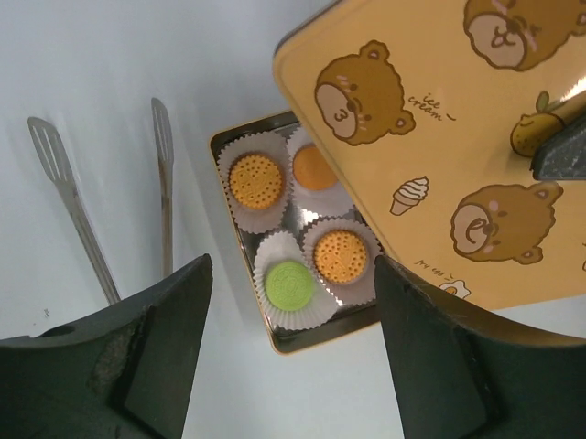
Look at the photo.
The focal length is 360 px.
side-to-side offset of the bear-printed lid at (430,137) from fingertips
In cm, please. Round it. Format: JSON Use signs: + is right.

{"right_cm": 6}

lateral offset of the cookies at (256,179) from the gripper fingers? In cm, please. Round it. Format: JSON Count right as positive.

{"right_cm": -3}

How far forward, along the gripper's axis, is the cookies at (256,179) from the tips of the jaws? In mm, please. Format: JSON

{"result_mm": 154}

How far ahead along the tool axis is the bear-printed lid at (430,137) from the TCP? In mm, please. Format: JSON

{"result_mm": 42}

